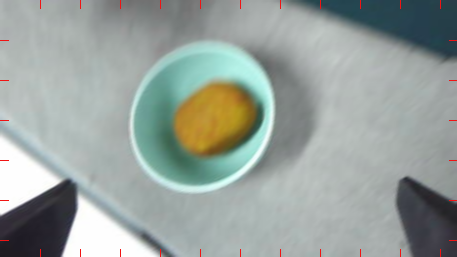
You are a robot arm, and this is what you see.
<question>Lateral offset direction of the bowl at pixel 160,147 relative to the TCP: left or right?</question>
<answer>Left.</answer>
